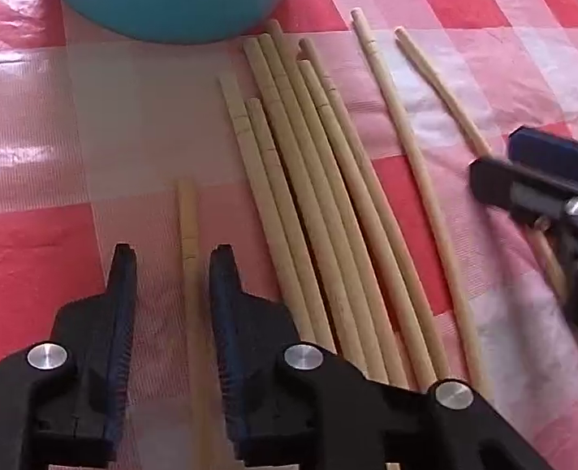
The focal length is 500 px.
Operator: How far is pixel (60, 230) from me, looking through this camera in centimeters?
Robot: 12.4 cm.
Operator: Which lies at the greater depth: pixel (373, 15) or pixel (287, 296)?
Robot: Pixel (373, 15).
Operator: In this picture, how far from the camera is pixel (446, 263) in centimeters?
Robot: 16.5 cm.
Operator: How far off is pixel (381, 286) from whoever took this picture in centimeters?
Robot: 15.5 cm.
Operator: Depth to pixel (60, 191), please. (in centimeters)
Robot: 12.8 cm.
